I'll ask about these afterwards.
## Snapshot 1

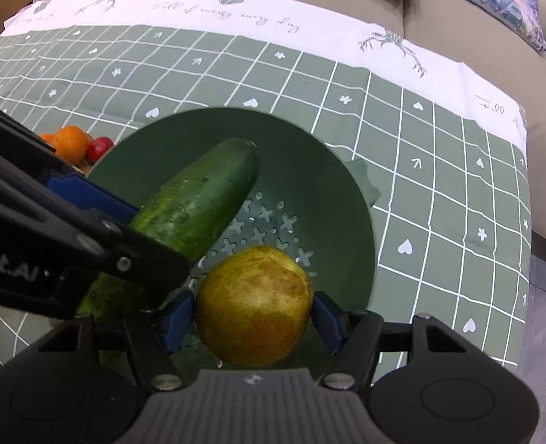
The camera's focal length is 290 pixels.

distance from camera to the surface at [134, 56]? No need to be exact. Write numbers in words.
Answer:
Thirteen inches.
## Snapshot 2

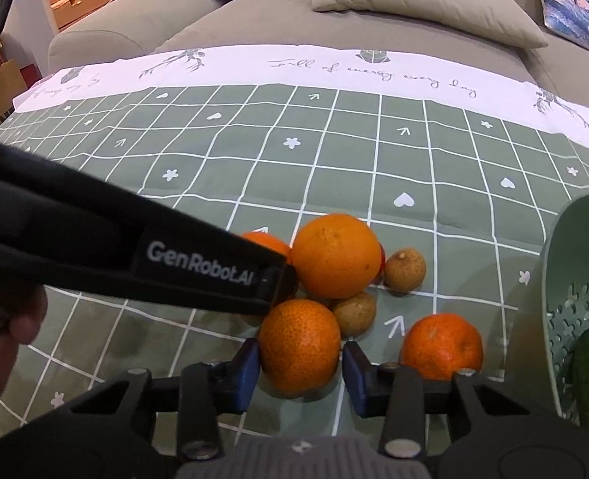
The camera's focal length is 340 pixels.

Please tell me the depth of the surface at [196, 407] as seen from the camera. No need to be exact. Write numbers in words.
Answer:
Three inches.
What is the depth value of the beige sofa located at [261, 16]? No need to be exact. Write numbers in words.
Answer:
Twenty-three inches.
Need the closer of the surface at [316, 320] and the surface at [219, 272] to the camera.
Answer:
The surface at [219, 272].
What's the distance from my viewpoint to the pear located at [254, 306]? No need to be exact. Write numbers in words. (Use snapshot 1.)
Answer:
Five inches.
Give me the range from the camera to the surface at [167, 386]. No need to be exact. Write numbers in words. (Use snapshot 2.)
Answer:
Three inches.
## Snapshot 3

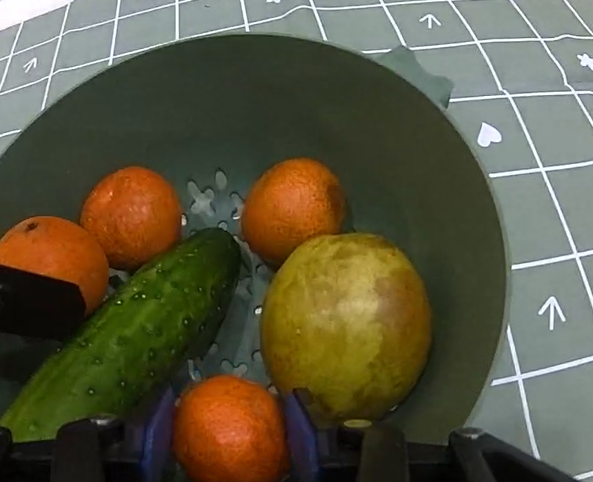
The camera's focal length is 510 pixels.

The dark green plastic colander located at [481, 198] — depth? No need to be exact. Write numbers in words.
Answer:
Six inches.
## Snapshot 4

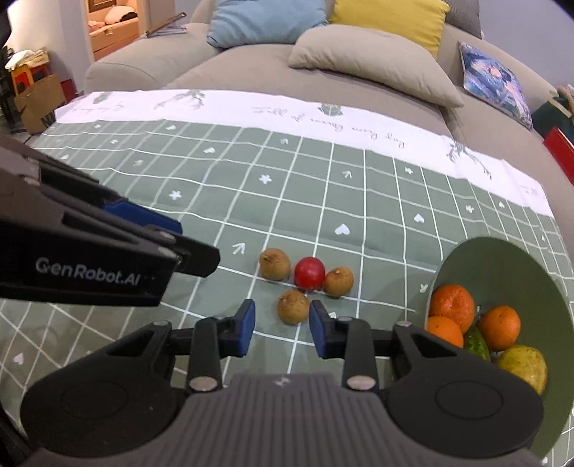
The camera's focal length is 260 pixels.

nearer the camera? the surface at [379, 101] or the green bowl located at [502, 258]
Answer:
The green bowl located at [502, 258].
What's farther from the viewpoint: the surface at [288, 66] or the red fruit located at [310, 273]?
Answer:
The surface at [288, 66].
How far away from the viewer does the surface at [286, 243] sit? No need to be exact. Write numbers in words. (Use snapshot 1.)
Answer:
Nine inches.
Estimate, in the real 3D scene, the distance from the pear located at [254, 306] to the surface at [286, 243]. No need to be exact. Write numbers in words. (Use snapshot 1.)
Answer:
Five inches.
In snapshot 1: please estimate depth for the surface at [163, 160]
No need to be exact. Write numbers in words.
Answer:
Eight inches.
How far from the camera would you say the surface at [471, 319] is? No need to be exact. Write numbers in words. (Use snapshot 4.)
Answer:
Seven inches.
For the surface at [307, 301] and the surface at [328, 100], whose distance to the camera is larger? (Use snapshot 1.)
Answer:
The surface at [328, 100].
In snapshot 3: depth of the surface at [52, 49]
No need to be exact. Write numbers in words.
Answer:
Thirteen inches.
